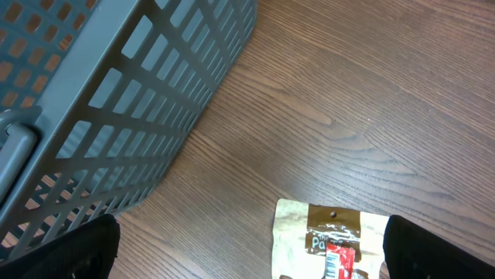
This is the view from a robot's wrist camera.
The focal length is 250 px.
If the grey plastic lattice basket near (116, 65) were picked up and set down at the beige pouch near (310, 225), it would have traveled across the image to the right.
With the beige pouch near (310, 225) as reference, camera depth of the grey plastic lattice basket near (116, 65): closer.
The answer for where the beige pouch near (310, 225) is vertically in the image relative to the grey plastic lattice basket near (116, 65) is down.
